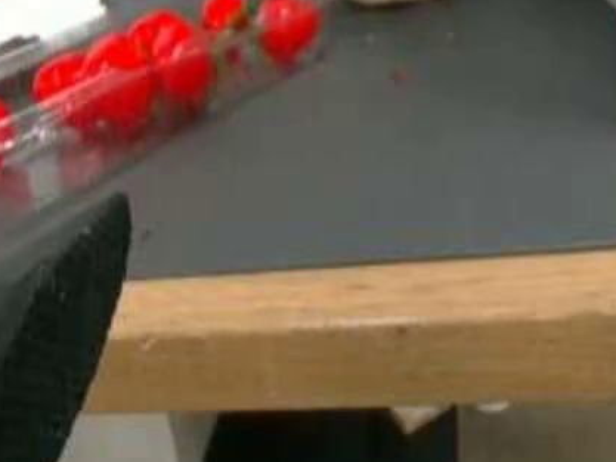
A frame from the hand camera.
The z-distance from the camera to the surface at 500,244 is 21.4 cm.
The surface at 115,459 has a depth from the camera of 118.6 cm.
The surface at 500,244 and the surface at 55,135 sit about 17.4 cm from each other.
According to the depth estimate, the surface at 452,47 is 35.8 cm from the camera.
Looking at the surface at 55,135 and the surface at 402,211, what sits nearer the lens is the surface at 402,211.
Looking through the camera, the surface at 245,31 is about 34.6 cm away.
